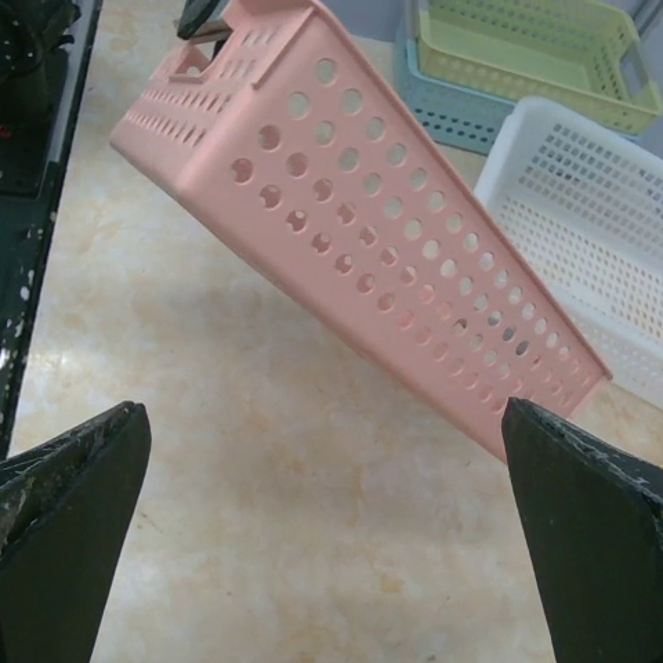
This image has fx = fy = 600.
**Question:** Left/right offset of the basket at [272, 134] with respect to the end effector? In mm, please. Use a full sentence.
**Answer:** The side offset from the fingertips to the basket at [272, 134] works out to 20 millimeters left.

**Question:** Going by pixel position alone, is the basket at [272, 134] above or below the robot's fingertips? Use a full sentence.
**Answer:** The basket at [272, 134] appears above the robot's fingertips in the camera image.

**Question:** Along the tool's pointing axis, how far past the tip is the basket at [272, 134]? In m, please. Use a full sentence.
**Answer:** The forward offset of the basket at [272, 134] from the gripper's fingertips along the gripper's axis is 0.112 meters.

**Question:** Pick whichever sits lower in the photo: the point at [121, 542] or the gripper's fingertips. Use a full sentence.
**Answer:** The point at [121, 542] is lower in the photo.

